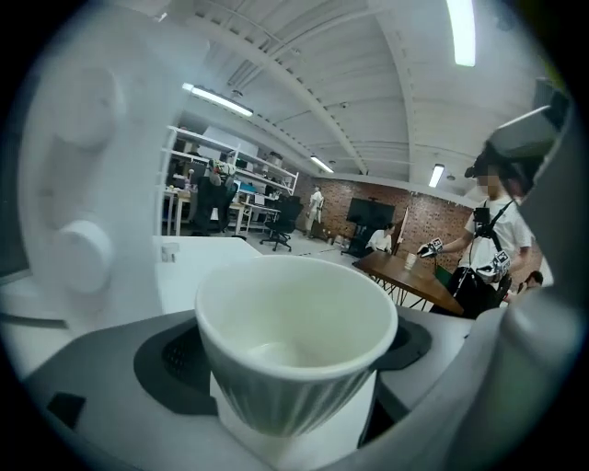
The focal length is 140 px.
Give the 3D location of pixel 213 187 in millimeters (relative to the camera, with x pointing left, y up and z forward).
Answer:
(947, 572, 1456)

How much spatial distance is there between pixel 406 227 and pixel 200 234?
5.084 m

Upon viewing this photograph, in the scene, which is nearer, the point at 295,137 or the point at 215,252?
the point at 215,252

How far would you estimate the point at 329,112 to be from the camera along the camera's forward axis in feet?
6.992

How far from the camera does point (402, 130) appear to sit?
1811 millimetres

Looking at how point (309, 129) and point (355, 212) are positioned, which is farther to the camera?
point (355, 212)

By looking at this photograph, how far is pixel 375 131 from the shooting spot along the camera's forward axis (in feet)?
7.213

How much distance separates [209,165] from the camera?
4.658ft

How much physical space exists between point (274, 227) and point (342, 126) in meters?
2.634

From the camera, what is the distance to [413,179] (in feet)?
10.157

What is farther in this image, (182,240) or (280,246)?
(280,246)

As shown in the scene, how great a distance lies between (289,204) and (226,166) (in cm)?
176.1

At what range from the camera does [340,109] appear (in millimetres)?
1947

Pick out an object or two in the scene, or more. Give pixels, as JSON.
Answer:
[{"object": "cup", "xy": [292, 340]}]

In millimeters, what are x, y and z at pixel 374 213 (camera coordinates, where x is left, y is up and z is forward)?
(-2165, 597, 3476)

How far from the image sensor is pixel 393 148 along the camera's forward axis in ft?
8.200

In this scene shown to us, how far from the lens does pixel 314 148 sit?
390.7cm

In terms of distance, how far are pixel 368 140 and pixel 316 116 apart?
4.544 ft
